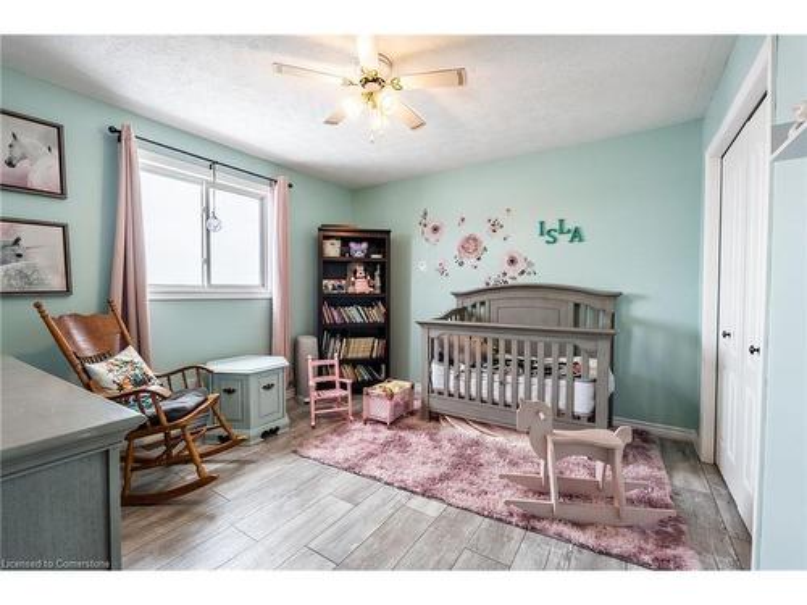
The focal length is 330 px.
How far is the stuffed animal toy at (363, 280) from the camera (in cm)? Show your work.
Endpoints: (360, 263), (360, 293)
Real size ≈ 31.5 cm
Size in the image = 293 - 263 = 30 px
Depth = focal length * real size / size in the image = 330 * 31.5 / 30 = 346.5 cm
